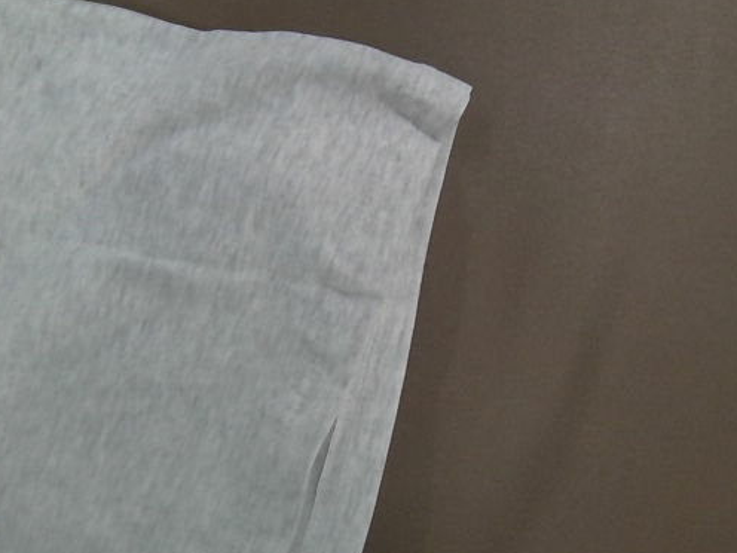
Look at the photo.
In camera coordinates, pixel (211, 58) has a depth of 10.4 inches.
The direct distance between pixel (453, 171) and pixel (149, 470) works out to 6.3 inches.
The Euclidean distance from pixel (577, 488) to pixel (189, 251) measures 6.7 inches.
